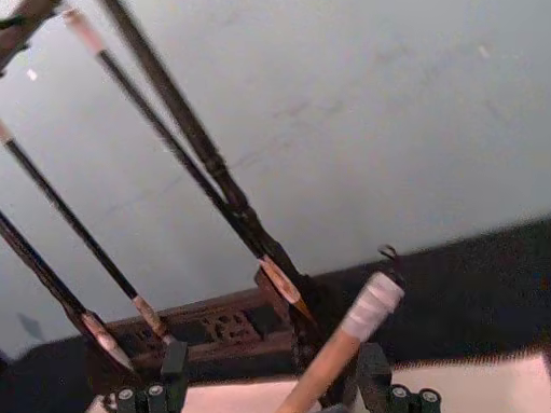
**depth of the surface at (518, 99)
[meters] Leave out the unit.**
0.341

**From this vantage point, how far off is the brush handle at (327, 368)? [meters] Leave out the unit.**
0.213

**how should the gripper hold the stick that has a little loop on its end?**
grip it gently around the middle of the shaft so it doesn't slip or get scratched.

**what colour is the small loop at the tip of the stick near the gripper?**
black

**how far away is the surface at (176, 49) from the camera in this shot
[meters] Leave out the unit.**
0.407

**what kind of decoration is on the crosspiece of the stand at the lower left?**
carved cut-out shapes

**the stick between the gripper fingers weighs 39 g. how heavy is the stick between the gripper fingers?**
39 g

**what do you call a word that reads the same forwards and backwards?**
it's called a palindrome.

